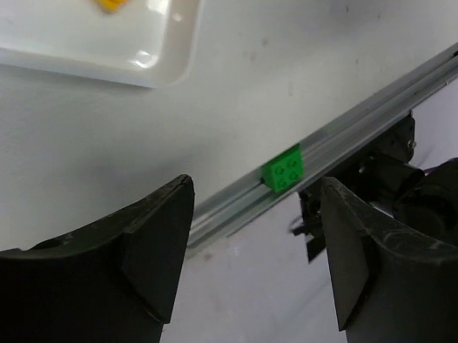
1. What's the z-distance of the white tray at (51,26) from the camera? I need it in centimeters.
Roughly 18.4 cm from the viewpoint.
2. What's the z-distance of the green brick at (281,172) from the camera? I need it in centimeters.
Roughly 33.8 cm from the viewpoint.
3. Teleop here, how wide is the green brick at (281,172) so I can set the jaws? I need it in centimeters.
My estimate is 4.4 cm.
